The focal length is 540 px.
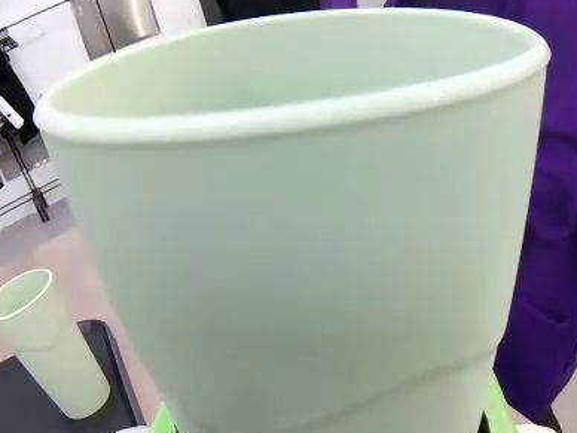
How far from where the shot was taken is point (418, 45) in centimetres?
10.6

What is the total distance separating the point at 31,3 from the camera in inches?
139.45

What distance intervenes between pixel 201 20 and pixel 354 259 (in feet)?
14.58

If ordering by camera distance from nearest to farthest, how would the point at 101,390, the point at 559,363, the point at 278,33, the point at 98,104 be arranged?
the point at 98,104 → the point at 278,33 → the point at 101,390 → the point at 559,363

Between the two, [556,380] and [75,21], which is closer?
[556,380]

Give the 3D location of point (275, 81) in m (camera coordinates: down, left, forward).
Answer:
(-0.031, 0.003, 0.120)

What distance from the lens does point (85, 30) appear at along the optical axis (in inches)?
148.12

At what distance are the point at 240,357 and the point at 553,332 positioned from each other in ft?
2.15

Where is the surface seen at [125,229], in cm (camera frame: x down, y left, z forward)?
(0.2, 1.9, 6.2)

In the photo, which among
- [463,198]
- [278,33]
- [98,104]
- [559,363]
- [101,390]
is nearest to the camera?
[463,198]

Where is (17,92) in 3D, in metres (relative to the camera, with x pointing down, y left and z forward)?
(-0.887, 1.956, 3.490)

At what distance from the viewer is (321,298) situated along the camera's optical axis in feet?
0.20

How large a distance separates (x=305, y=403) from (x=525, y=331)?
62.6 cm

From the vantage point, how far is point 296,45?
0.12 meters

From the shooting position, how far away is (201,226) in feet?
0.19

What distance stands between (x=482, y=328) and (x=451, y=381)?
0.033 feet

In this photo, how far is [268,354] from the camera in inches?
2.66

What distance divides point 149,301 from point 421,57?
73 mm

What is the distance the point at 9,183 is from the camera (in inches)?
149.07

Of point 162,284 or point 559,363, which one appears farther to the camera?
point 559,363

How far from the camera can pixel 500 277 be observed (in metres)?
0.07

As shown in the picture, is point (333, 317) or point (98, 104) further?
point (98, 104)
